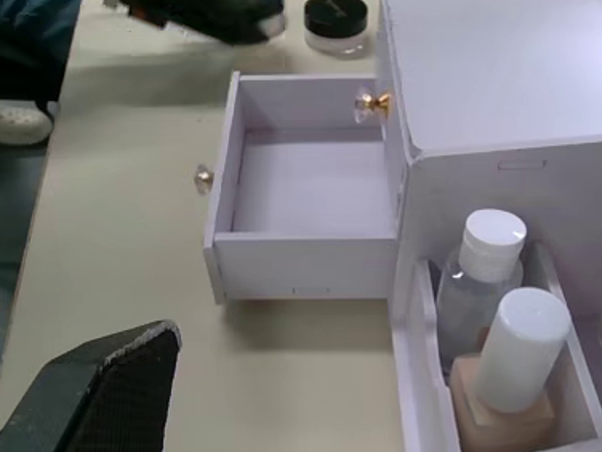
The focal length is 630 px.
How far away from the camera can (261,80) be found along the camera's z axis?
0.399 m

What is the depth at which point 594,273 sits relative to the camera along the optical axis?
0.297 meters

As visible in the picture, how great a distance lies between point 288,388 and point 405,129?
140mm

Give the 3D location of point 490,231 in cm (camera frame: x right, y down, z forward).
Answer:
(7.0, 0.2, 23.0)

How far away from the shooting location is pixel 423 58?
0.302 meters

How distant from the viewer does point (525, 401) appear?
0.214 metres

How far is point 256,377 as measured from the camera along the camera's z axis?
1.041 feet

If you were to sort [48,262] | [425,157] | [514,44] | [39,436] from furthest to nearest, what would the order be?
[48,262] → [514,44] → [425,157] → [39,436]

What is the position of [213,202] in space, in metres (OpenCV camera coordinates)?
(-0.045, -0.012, 0.329)

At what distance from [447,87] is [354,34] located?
0.252 metres

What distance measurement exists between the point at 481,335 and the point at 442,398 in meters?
0.030

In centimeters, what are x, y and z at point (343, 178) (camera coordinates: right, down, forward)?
(2.7, -2.9, 39.7)

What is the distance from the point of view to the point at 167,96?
48.4 cm

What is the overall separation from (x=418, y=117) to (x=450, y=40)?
0.225 ft

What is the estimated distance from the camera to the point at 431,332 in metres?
0.262

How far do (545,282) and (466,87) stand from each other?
0.308ft

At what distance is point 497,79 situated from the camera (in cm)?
28.9

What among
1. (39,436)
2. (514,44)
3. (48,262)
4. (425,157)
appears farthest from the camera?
(48,262)

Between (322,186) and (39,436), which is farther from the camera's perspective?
(322,186)

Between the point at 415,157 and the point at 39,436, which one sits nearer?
the point at 39,436

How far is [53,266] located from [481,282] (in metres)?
0.251

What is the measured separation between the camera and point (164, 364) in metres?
0.093
